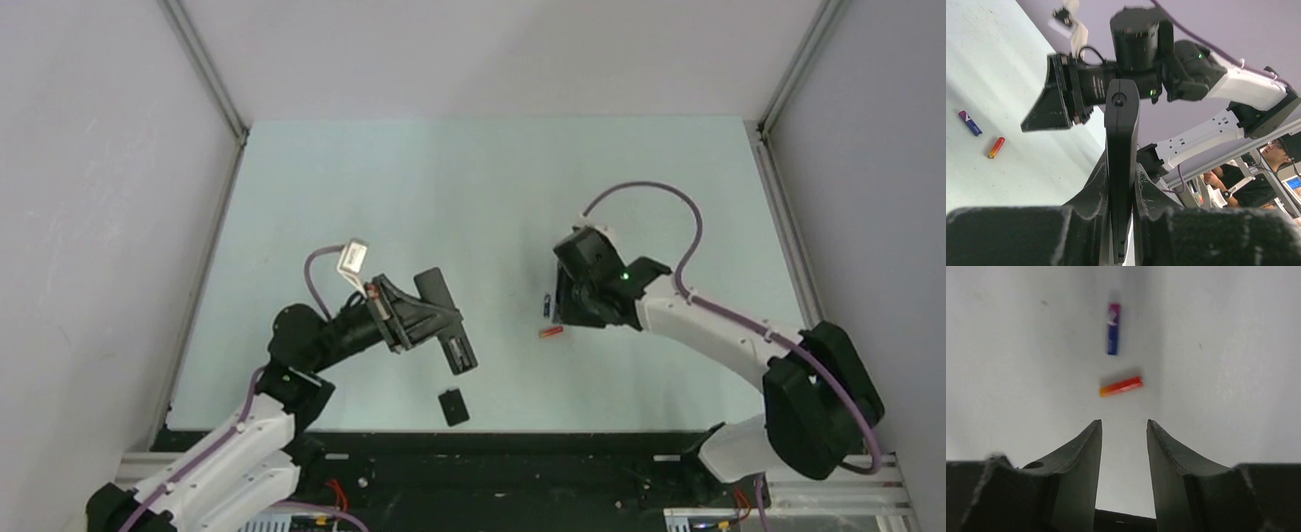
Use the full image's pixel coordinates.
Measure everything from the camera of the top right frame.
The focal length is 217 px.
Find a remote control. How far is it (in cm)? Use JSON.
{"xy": [1122, 127], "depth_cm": 8.3}
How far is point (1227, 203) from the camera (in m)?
1.371
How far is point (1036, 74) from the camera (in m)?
0.555
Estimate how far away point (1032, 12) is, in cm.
74.6
